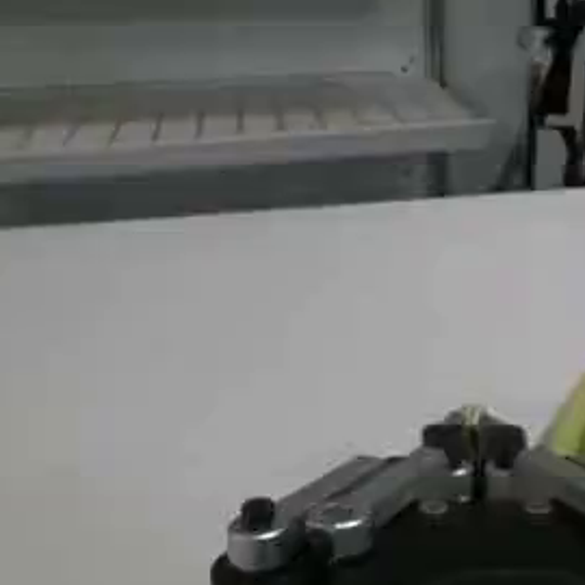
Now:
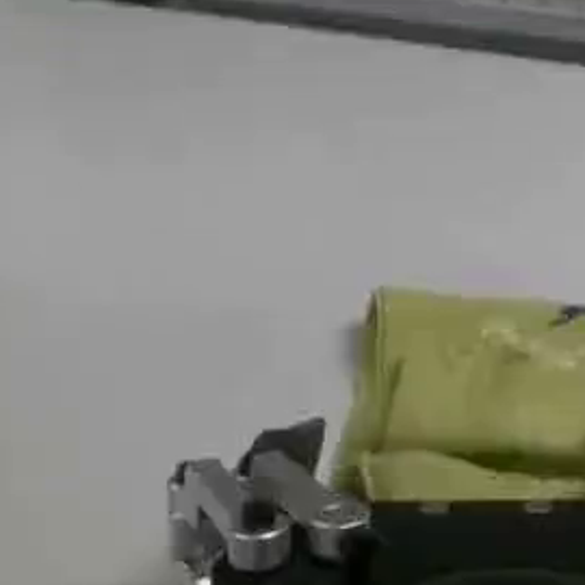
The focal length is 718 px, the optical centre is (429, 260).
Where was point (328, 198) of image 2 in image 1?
[199, 466]
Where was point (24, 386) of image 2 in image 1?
out of view
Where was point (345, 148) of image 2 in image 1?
[203, 381]
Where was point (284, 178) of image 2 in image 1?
[137, 451]
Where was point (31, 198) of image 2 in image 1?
out of view
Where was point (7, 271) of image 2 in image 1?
out of view
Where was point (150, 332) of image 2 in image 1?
out of view
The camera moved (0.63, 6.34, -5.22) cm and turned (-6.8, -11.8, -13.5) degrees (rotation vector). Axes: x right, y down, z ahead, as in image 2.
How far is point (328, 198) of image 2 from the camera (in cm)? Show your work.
In image 1: (199, 466)
Lens distortion: small
With the camera's turn undone = (199, 466) rotated by (6.8, 11.8, 13.5) degrees = (327, 331)
Disparity in y = 331 - 198 = 133 px
Pixels from centre = 331 - 260 = 71 px
Depth = (focal length · move down - pixels from centre · move ahead) / disparity = (718 · 6.34 - 71 · (-5.22)) / 133 = (4552.12 - (-370.62)) / 133 = 4922.74 / 133 = 37.0 cm
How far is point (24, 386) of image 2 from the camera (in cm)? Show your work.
In image 1: out of view, so can't triangulate
Depth ≈ 23.7 cm
